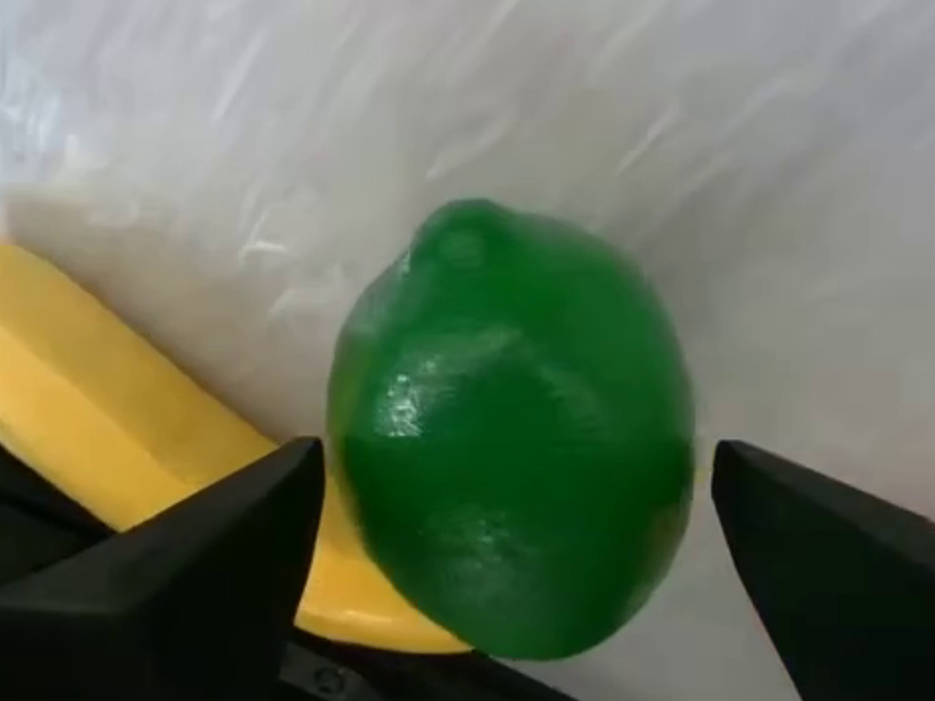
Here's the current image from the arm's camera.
Question: To grasp the green lime, what opening width is needed?
Answer: about 7.1 cm

Question: Distance from camera: which is greater, the yellow banana or the green lime?
Answer: the yellow banana

Question: Estimate the true distance between the green lime located at (508, 458) and the yellow banana located at (42, 369).
Answer: about 10.7 cm

